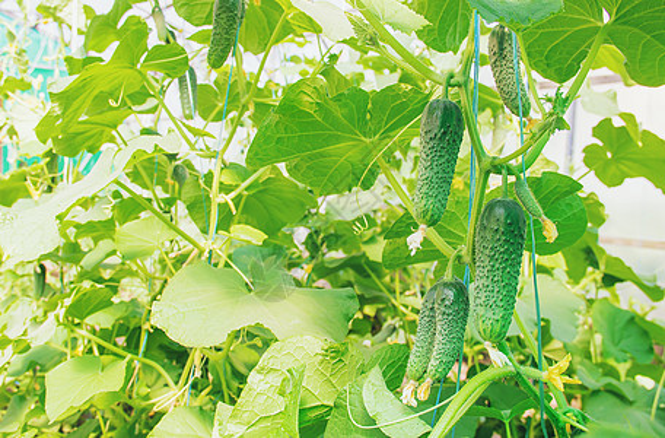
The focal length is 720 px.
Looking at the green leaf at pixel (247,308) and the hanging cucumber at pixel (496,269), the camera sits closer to the hanging cucumber.
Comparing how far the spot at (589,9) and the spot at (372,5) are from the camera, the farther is the spot at (589,9).
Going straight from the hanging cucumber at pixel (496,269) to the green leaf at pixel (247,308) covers 256 mm.
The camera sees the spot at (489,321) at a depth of 451 mm.
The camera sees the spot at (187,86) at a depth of 771 mm.
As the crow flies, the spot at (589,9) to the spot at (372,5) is 200 mm.
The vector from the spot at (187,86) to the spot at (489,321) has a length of 457 mm.
